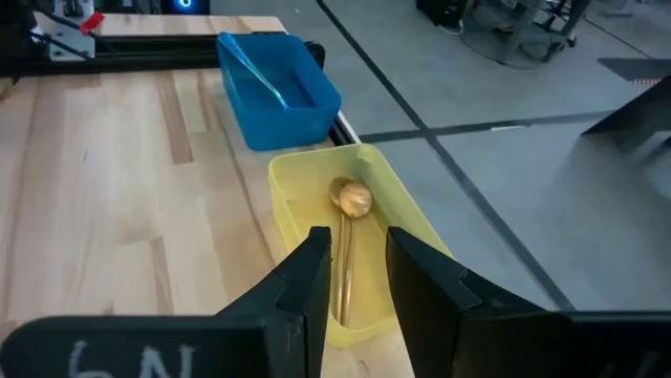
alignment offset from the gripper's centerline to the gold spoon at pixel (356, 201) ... right 1.6 centimeters, then down 9.5 centimeters
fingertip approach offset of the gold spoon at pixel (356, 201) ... 25.8 centimeters
